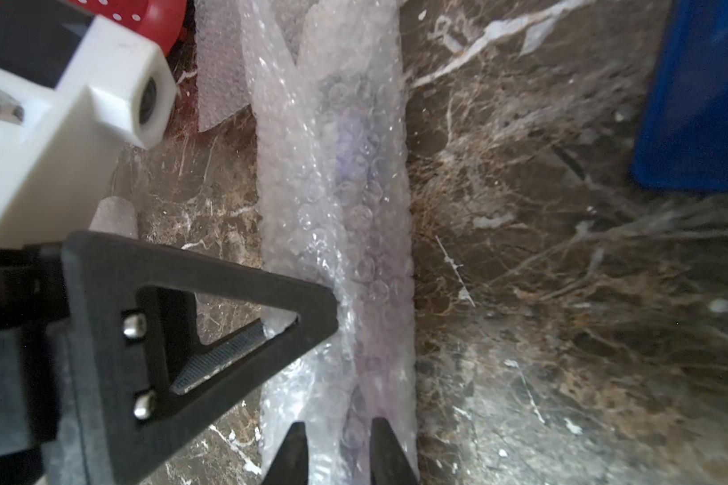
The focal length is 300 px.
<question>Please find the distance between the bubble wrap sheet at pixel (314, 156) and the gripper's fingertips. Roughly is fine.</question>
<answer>~0.09 metres</answer>
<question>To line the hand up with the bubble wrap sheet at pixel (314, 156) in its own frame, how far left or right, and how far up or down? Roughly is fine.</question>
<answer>left: 0.01 metres, up: 0.07 metres</answer>
